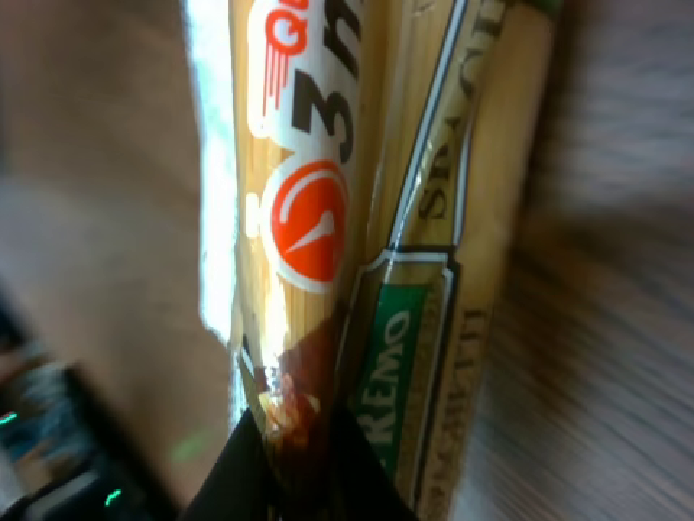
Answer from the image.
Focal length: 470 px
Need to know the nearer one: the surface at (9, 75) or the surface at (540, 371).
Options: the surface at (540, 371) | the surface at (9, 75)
the surface at (540, 371)
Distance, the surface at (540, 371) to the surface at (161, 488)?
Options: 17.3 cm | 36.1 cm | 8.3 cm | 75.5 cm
36.1 cm
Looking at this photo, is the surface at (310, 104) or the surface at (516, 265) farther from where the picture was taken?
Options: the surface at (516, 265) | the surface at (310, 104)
the surface at (516, 265)
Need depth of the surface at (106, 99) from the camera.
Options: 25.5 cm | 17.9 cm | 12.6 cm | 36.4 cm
25.5 cm
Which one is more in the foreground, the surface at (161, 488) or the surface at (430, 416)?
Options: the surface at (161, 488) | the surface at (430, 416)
the surface at (430, 416)
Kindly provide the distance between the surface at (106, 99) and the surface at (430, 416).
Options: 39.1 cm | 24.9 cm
24.9 cm
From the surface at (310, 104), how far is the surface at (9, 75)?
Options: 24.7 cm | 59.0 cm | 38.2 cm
38.2 cm
